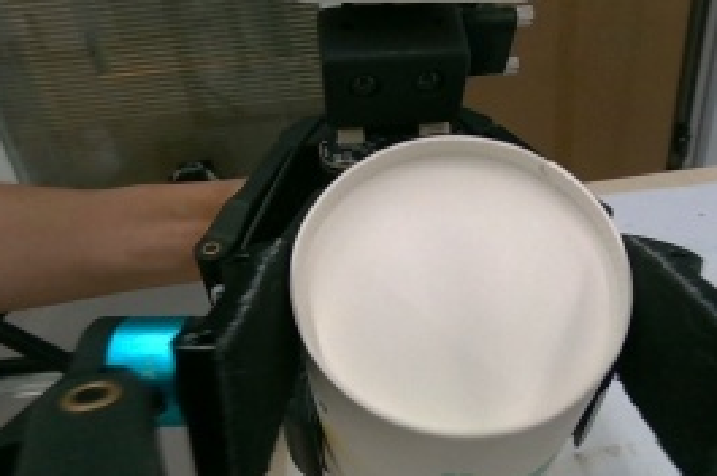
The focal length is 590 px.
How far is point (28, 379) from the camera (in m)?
1.462
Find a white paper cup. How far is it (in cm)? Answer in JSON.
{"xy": [461, 288], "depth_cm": 9.7}
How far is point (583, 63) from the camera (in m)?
1.813
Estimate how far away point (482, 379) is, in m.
0.088
